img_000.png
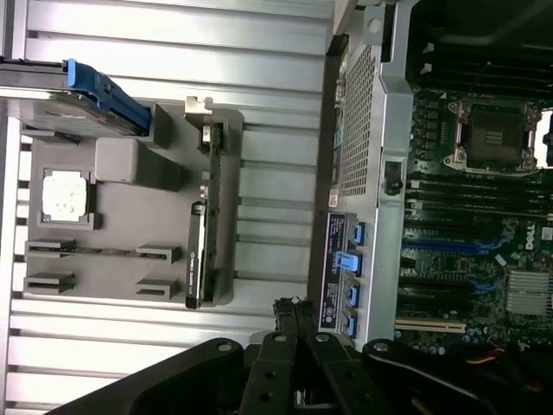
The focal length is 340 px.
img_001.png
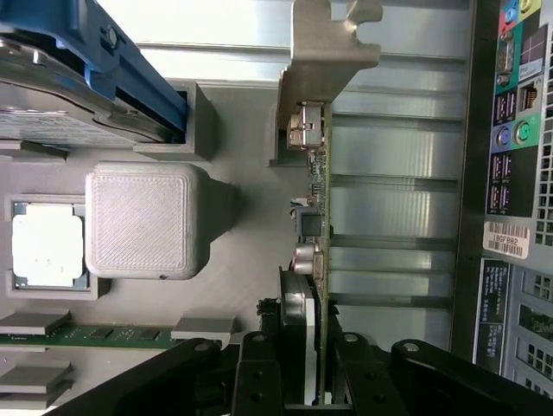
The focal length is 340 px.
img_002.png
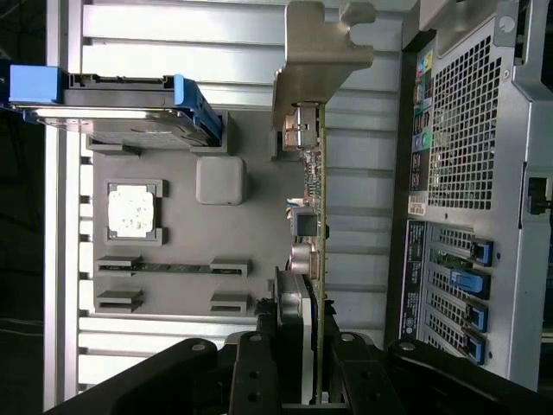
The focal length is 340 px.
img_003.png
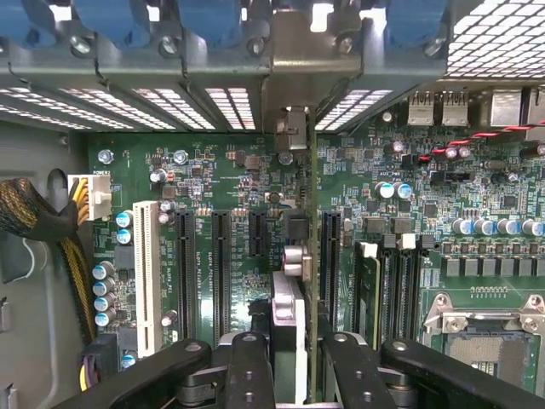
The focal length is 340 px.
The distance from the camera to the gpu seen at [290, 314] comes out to 0.12 m.
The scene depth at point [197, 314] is 0.19 m.
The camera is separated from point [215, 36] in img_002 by 0.34 m.
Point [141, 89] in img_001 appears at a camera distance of 0.12 m.
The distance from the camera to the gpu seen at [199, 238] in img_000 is 0.29 m.
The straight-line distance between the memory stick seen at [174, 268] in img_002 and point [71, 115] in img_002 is 0.18 m.
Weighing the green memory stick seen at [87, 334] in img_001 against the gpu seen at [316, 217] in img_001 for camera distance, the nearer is the gpu.
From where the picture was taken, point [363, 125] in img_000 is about 0.24 m away.
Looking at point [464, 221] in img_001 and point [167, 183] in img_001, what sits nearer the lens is point [167, 183] in img_001.
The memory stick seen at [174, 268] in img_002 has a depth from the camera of 0.33 m.
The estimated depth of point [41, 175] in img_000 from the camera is 0.34 m.
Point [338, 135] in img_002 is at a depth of 0.35 m.
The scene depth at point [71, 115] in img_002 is 0.20 m.
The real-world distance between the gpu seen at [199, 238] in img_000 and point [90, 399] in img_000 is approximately 0.21 m.
